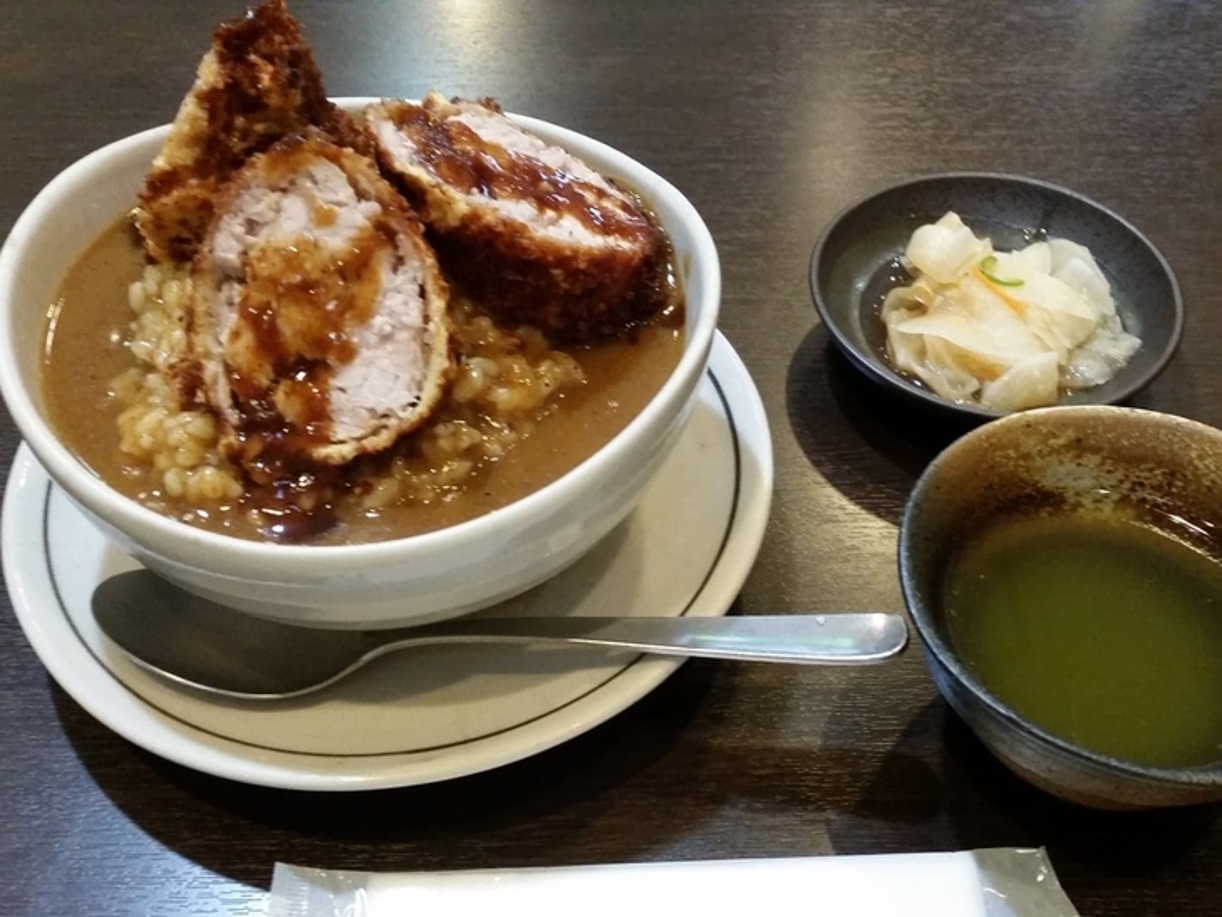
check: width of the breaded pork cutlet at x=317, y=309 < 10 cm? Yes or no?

yes

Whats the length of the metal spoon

~17.2 cm

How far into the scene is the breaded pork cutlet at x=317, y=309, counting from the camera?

~30.9 cm

